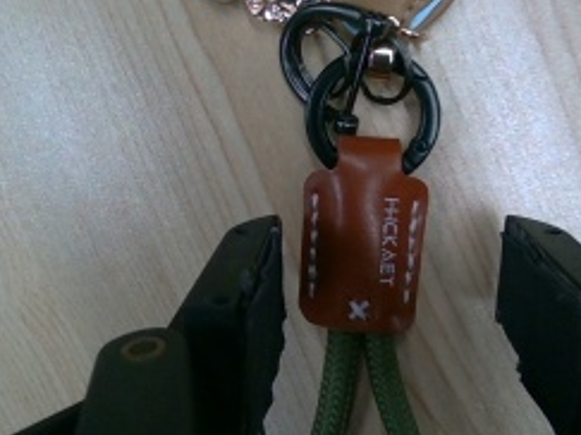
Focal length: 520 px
Which is nearer to the camera, would you say: the spot at 249,149 or the spot at 249,352?
=> The spot at 249,352 is closest.
Can you tell how far the spot at 474,271 is from the camera, in inches?
=> Around 4 inches.
Depth reading at the spot at 560,123, in inches?
=> It's 4 inches away.
Please compute the straight-line distance between the spot at 249,149 and the spot at 450,123. (in inches)
=> Around 2 inches, point to point.
Please tell me the depth of the spot at 206,144 as seen from the camera. (in inches)
=> Maybe 5 inches.
closer one? the spot at 450,123 / the spot at 13,357
=> The spot at 450,123 is closest.
The spot at 249,352 is how far from the spot at 560,123, in inches?
=> Looks like 3 inches.
What's the straight distance from the spot at 206,144 over to the spot at 13,357, in inches?
=> 3 inches or so.
